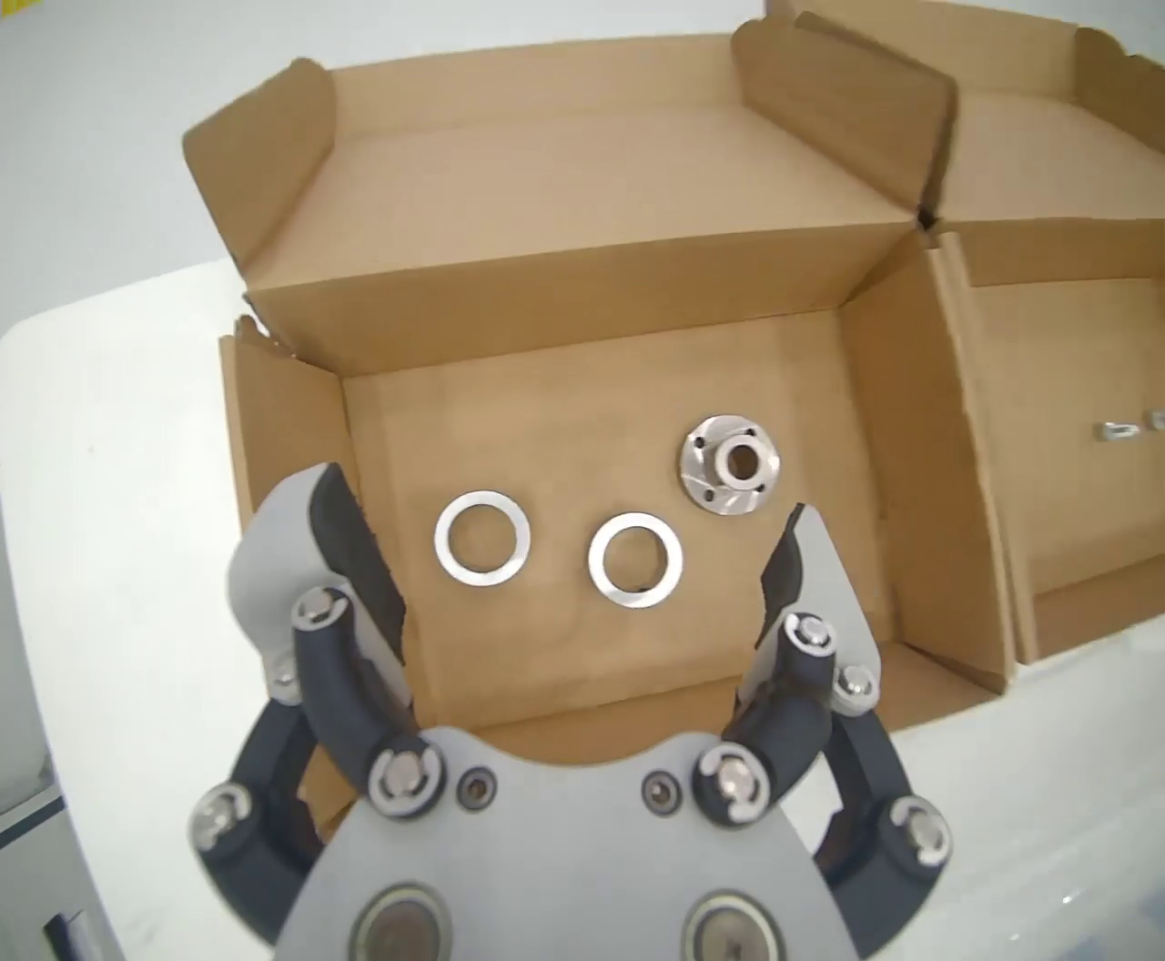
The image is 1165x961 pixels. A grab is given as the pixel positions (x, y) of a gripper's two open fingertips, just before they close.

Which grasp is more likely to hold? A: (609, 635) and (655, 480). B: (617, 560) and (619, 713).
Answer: A

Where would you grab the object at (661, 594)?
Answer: [[599, 614], [664, 501]]

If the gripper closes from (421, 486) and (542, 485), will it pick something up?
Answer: No

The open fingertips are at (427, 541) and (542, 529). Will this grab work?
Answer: Yes

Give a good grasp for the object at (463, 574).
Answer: [[456, 478], [513, 596]]

